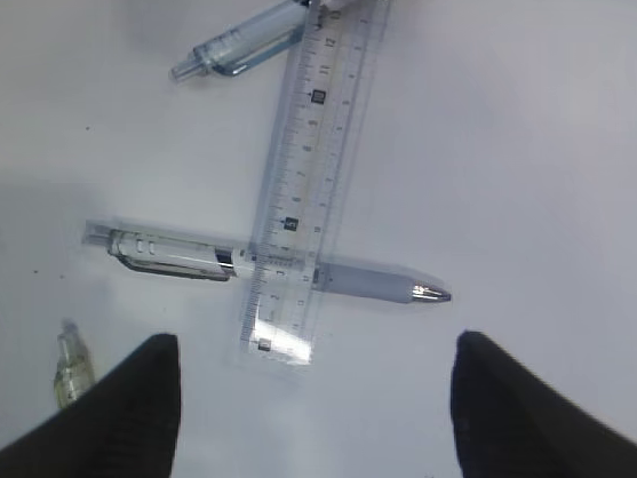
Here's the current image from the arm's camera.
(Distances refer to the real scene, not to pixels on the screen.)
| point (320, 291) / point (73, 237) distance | 104 millimetres |
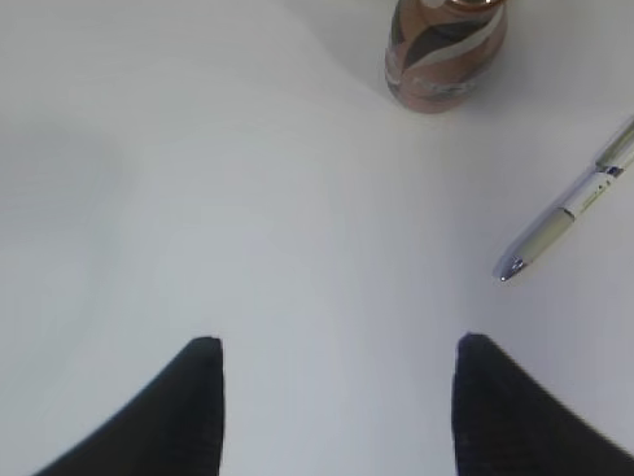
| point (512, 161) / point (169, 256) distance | 216 millimetres |
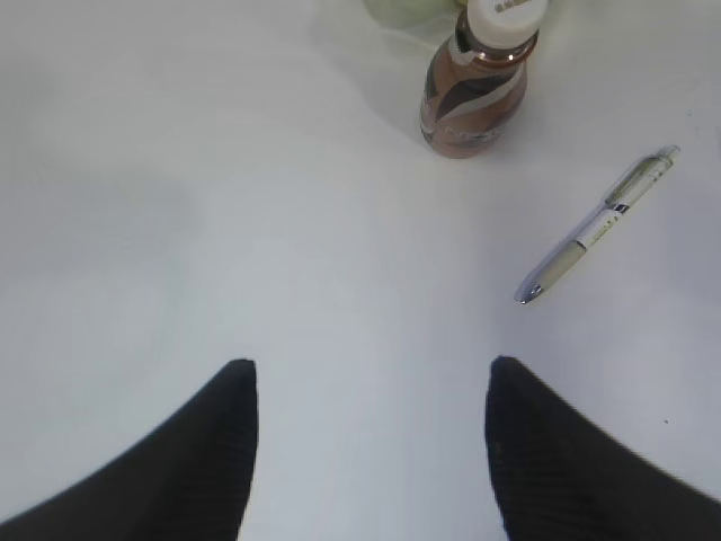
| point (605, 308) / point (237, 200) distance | 264 millimetres |
